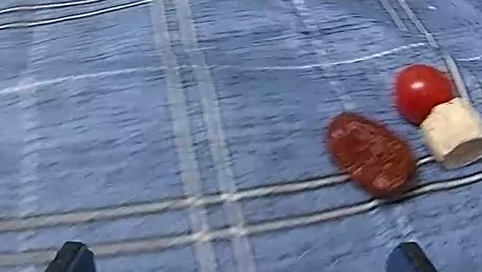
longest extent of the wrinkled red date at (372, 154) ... 0.043 metres
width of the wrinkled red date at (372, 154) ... 0.027 metres
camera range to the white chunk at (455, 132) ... 0.182 metres
